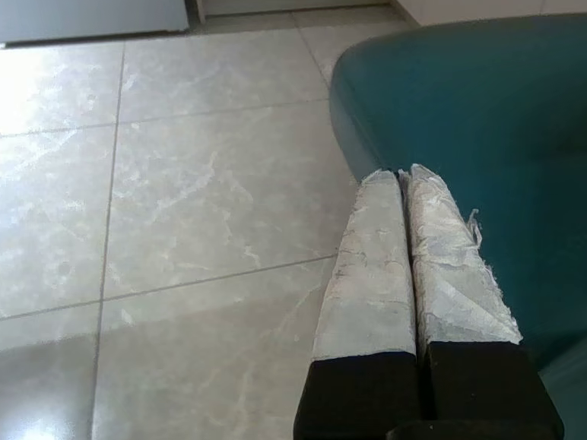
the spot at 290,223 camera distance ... 108.9 cm
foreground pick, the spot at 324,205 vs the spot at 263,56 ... The spot at 324,205
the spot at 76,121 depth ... 138.0 cm
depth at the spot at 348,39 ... 172.5 cm
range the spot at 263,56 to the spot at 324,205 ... 74.1 cm
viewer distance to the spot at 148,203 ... 114.4 cm
